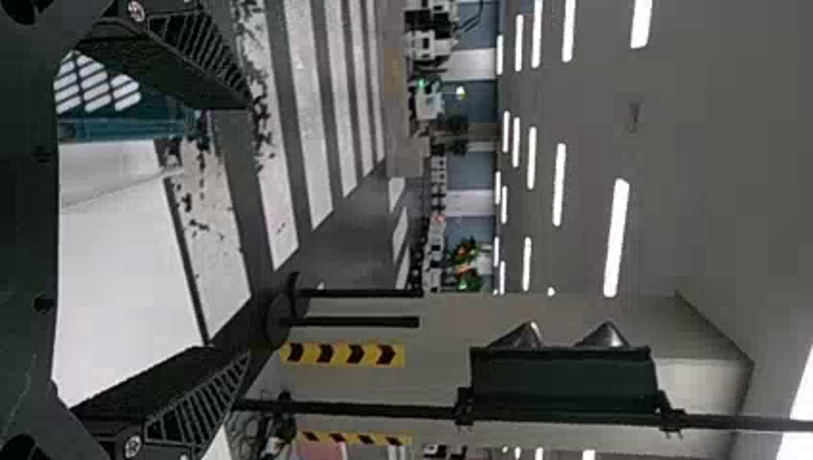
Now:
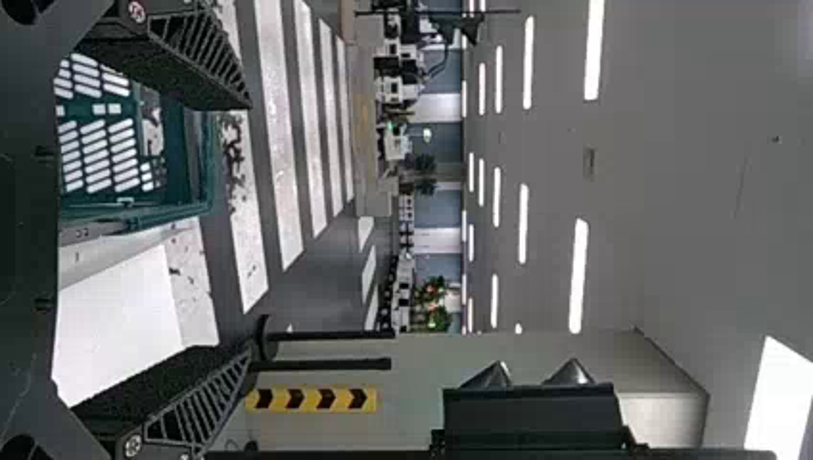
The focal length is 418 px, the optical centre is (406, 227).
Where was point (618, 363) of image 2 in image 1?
[655, 327]
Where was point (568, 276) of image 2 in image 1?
[605, 239]
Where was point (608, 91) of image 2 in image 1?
[658, 37]
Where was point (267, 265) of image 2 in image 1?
[297, 223]
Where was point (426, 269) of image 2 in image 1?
[458, 231]
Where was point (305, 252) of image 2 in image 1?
[335, 211]
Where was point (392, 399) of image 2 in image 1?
[420, 355]
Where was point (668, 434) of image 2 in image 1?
[706, 400]
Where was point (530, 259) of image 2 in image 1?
[565, 222]
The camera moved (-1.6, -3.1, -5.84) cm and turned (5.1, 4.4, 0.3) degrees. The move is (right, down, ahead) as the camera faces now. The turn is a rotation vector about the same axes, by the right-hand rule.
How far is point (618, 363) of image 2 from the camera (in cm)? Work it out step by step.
Match in image 1: (655, 327)
Lens distortion: small
With the camera's turn undone = (655, 327) rotated by (-5.1, -4.4, -0.3) degrees = (619, 361)
Shift in y = 361 - 363 = -2 px, too small to triangulate
Depth by eye: about 266.7 cm
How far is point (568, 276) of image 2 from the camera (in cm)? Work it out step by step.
Match in image 1: (605, 239)
Lens distortion: small
With the camera's turn undone = (605, 239) rotated by (-5.1, -4.4, -0.3) degrees = (568, 275)
Shift in y = 275 - 276 = -1 px, too small to triangulate
Depth by eye: about 454.6 cm
